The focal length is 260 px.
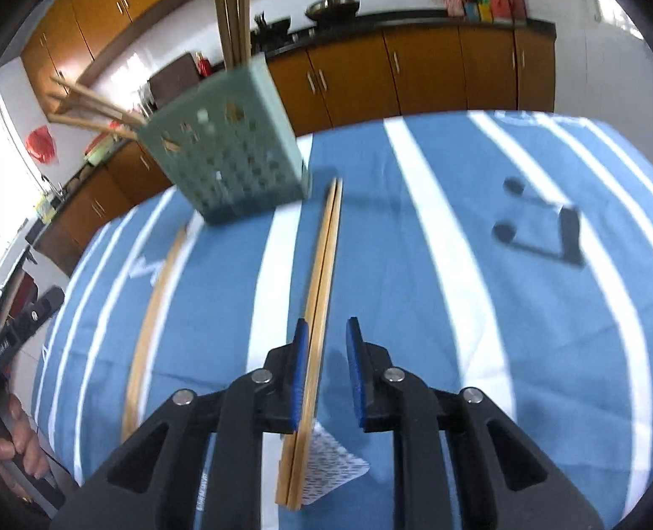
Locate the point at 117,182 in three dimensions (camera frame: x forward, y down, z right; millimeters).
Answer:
(1331, -584, -1493)

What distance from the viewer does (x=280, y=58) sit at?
0.94 metres

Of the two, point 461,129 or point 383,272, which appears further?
point 461,129

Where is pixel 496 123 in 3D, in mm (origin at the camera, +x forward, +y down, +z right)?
(263, -197, 237)

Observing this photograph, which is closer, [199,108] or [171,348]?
[199,108]

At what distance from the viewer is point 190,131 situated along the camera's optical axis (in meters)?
0.18

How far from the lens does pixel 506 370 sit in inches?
4.28

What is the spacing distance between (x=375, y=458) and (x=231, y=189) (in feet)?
0.82

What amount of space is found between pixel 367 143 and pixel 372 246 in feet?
0.56

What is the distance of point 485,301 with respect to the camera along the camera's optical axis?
0.452 ft

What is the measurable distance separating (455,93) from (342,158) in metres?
1.32

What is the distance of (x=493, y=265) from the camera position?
15.0 centimetres

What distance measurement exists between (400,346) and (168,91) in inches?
84.28

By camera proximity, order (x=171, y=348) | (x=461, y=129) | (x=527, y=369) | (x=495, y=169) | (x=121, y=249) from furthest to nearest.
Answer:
1. (x=121, y=249)
2. (x=461, y=129)
3. (x=495, y=169)
4. (x=171, y=348)
5. (x=527, y=369)

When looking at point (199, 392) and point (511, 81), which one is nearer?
point (199, 392)

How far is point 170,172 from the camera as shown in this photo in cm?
21.4

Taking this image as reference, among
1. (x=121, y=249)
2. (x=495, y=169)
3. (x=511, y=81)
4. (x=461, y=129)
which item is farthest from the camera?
(x=511, y=81)

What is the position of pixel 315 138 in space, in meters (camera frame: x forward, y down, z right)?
(0.340, -0.180, -0.016)

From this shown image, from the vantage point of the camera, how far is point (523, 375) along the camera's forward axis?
103 mm

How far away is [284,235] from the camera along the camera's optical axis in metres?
0.23

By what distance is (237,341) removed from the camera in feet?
0.57

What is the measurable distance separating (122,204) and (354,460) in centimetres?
202.7

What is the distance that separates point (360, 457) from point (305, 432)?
3.3 centimetres
